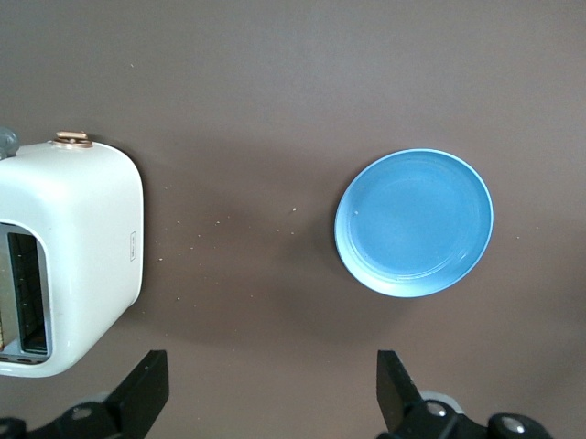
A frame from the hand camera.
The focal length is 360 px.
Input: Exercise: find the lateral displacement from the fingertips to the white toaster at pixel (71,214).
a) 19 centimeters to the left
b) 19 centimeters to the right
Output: a
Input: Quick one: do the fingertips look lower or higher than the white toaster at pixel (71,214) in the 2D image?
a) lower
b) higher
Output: a
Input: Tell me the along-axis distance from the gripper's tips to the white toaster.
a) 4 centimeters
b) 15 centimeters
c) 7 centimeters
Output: b
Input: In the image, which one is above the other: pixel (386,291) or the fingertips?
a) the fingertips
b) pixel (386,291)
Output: b
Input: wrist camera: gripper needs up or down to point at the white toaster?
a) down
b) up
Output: b
